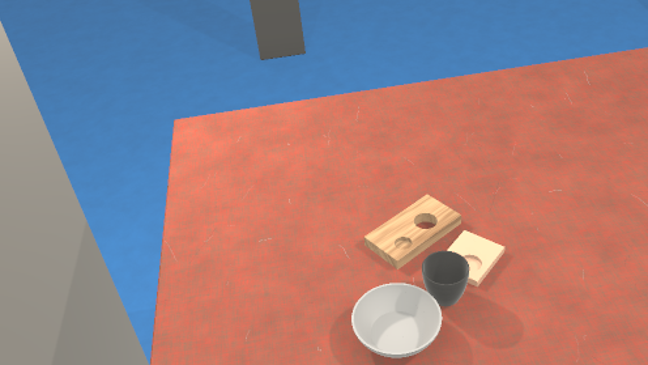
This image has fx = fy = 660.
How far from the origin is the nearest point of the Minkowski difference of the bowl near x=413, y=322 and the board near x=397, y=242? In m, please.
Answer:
0.047m.
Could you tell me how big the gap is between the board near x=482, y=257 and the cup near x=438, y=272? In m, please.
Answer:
0.011m.
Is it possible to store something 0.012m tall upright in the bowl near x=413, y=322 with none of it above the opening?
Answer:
Yes.
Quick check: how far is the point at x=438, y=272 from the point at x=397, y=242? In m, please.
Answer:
0.074m.
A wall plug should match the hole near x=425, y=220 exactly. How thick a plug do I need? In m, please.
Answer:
0.029m.
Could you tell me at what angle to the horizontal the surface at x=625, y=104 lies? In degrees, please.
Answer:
0 deg.
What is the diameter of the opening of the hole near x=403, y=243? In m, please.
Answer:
0.021m.
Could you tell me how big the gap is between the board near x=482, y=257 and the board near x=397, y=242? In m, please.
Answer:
0.017m.
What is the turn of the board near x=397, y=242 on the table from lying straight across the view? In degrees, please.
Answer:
39 deg.
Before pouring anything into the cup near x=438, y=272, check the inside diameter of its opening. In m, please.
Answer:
0.048m.
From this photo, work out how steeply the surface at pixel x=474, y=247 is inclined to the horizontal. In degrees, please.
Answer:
1 deg.
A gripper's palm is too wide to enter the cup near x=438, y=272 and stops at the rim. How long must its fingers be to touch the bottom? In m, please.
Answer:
0.042m.
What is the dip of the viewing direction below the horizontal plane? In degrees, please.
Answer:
38 deg.
